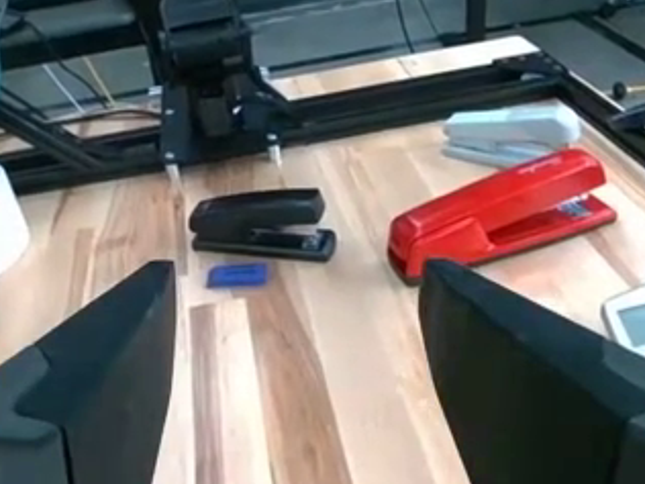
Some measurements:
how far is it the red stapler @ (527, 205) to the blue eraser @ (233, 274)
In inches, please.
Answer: 9.0 in
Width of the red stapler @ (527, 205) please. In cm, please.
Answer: 5.9 cm
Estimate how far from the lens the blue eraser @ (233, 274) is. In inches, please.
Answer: 20.6 in
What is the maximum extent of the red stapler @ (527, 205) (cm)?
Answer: 17.1 cm
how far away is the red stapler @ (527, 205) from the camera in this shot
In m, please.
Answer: 0.485 m
